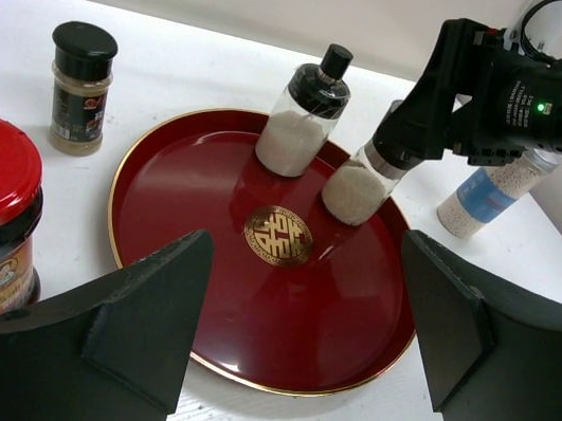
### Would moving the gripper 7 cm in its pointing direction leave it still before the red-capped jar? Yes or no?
No.

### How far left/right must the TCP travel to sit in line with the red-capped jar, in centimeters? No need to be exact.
12 cm left.

